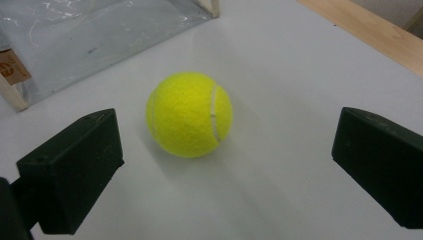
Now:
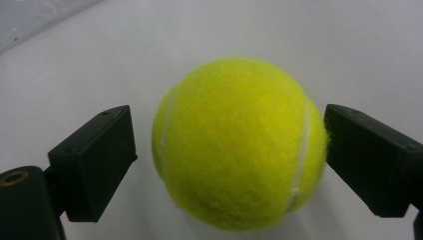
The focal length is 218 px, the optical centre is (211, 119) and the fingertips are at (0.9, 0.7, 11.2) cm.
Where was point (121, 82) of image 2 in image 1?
[121, 107]
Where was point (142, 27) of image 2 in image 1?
[133, 77]
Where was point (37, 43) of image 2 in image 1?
[66, 92]
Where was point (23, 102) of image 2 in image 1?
[55, 125]
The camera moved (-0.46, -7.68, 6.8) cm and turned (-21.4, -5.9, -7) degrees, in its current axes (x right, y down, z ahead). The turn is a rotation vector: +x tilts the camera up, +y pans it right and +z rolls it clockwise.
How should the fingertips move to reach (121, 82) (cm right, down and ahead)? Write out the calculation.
Same point in image 1: (121, 107)
Lens distortion: small
Corrected for the turn = (121, 107) rotated by (21.4, 5.9, 7) degrees = (146, 11)
Disparity in y = 11 - 82 = -71 px
Pixels from centre = 11 - 119 = -108 px
Depth = (focal length * move down - pixels from centre * move ahead) / disparity = (218 * (-7.68) - (-108) * 6.8) / (-71) = (-1674.24 - (-734.4)) / (-71) = -939.84 / (-71) = 13.2 cm
Right of the camera = (x - centre x) * depth / focal length = (121 - 211) * 13.2 / 218 = -5.4 cm
Down from the camera = (y - centre y) * depth / focal length = (82 - 119) * 13.2 / 218 = -2.2 cm
Offset = (right, down, depth) - fingertips = (-5.4, -2.2, 13.2) - (0.9, 0.7, 11.2) = (-6.3, -2.9, 2.0) cm
If I closed now, would that point be between the fingertips? no
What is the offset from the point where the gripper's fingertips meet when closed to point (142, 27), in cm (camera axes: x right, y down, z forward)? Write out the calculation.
Same point in image 1: (133, 77)
Lens distortion: small
Corrected for the turn = (133, 77) rotated by (21.4, 5.9, 7) degrees = (159, -25)
Disparity in y = -25 - 27 = -52 px
Pixels from centre = -25 - 119 = -144 px
Depth = (focal length * move down - pixels from centre * move ahead) / disparity = (218 * (-7.68) - (-144) * 6.8) / (-52) = (-1674.24 - (-979.2)) / (-52) = -695.04 / (-52) = 13.4 cm
Right of the camera = (x - centre x) * depth / focal length = (142 - 211) * 13.4 / 218 = -4.2 cm
Down from the camera = (y - centre y) * depth / focal length = (27 - 119) * 13.4 / 218 = -5.7 cm
Offset = (right, down, depth) - fingertips = (-4.2, -5.7, 13.4) - (0.9, 0.7, 11.2) = (-5.1, -6.4, 2.2) cm
If I closed now, would that point be between the fingertips? no
